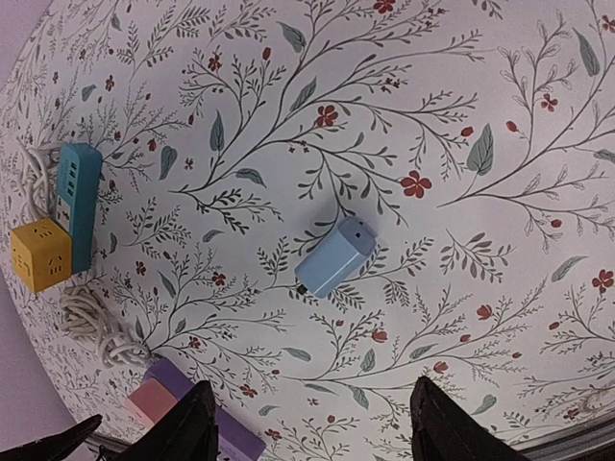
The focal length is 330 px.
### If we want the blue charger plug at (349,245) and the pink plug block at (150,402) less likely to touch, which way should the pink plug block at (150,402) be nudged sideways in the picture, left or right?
Left.

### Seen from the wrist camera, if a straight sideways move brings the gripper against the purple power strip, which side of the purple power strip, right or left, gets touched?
Right.

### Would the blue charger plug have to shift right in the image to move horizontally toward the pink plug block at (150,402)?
No.

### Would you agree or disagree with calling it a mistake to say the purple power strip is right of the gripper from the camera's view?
Agree.

